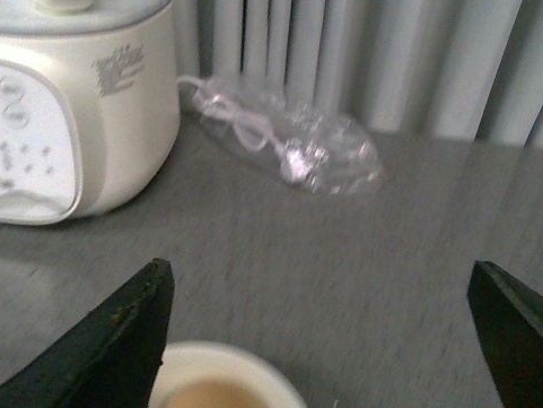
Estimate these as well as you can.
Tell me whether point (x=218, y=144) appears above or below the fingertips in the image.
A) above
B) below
A
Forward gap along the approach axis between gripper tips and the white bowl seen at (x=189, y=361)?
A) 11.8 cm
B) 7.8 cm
B
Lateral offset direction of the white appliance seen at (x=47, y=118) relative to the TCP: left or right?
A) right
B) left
B
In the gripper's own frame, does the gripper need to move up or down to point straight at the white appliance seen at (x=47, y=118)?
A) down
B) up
A
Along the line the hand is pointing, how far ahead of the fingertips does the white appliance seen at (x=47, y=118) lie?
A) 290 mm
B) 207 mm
B
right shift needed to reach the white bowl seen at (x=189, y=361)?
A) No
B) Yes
A
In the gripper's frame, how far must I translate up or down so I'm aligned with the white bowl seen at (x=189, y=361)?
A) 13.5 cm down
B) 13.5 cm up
A
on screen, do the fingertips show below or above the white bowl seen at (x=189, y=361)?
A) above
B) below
A
